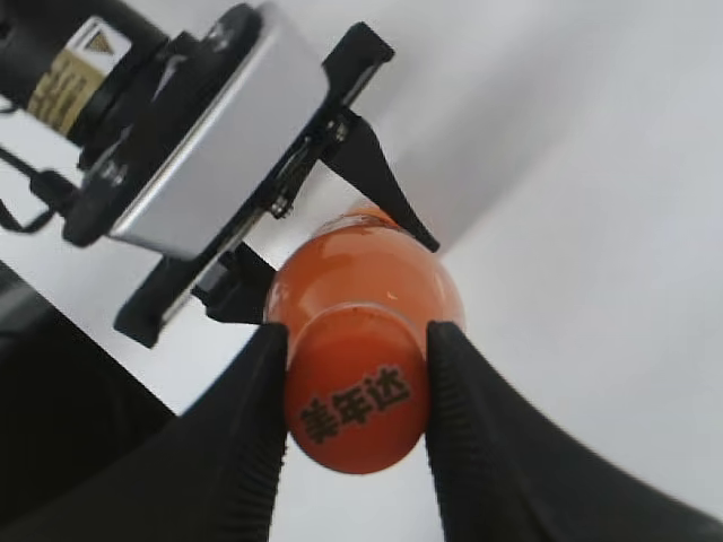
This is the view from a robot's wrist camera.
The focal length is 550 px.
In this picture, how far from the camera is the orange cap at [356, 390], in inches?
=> around 4.2 inches
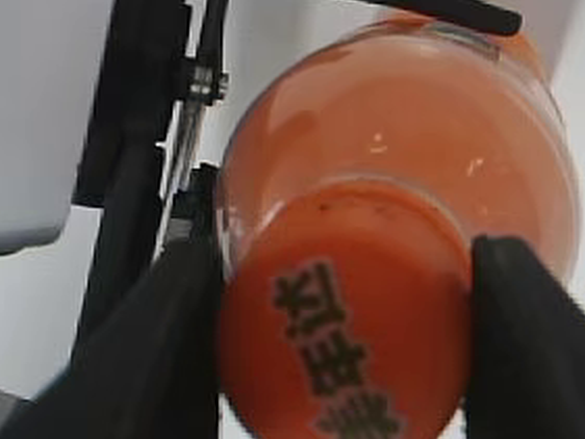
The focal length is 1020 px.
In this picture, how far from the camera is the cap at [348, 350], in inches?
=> around 4.4 inches
